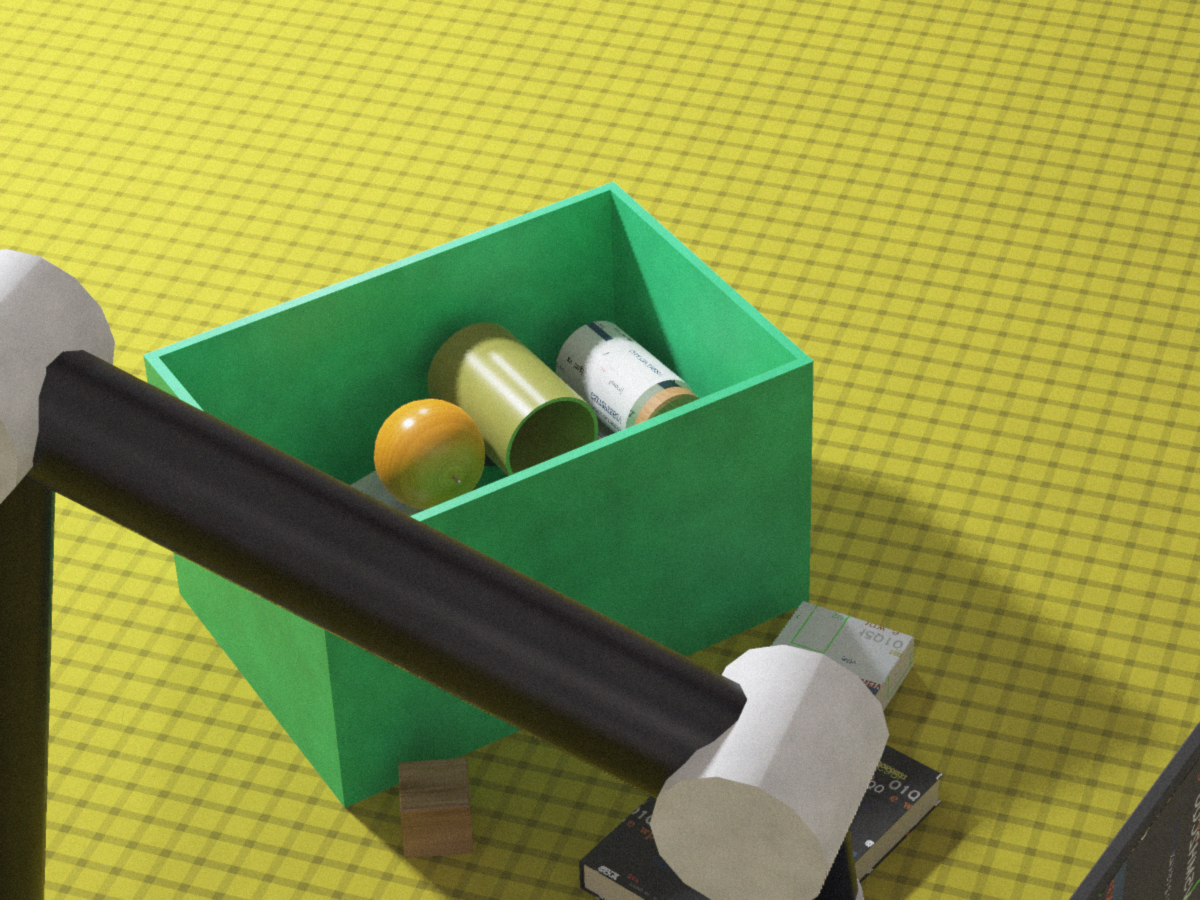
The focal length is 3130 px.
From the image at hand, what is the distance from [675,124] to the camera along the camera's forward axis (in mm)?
2754

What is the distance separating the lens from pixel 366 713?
6.810 ft

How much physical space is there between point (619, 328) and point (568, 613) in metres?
0.914

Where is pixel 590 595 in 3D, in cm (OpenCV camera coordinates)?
(-0.6, 9.9, 213.1)

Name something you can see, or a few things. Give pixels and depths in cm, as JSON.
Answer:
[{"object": "cube", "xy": [435, 808], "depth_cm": 204.9}]

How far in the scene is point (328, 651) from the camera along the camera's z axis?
2.025 meters

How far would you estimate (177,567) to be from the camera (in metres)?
2.269

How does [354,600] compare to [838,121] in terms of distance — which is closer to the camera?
[354,600]

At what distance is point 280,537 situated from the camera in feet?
4.588

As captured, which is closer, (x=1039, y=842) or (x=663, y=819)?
(x=663, y=819)

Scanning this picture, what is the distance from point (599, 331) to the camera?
2289 mm

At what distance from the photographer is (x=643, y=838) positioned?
2048mm

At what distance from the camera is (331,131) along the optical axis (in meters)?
2.762

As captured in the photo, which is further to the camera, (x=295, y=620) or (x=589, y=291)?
(x=589, y=291)

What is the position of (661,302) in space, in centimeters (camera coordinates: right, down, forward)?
(4.5, -10.8, 228.2)

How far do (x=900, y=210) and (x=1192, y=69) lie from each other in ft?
1.139

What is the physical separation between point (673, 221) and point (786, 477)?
51.6cm

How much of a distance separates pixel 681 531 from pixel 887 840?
257mm
